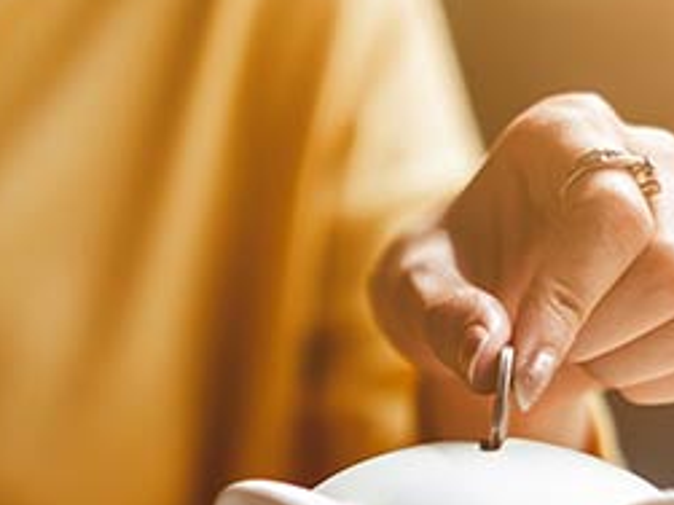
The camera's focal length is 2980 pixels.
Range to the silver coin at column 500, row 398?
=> 654 mm
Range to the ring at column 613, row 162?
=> 690 mm
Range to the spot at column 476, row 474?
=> 624 mm
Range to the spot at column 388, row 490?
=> 625 mm
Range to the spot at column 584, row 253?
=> 676 mm
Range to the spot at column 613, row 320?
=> 691 mm
